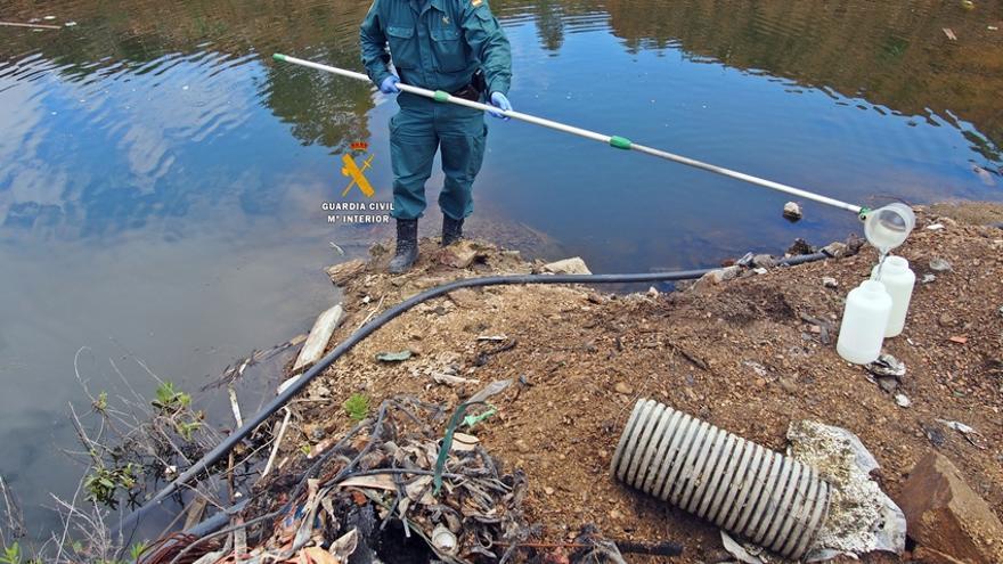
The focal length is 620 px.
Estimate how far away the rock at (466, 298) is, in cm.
436.7
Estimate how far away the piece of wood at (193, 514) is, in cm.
319.5
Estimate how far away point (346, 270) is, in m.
5.30
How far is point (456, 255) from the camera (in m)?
5.11
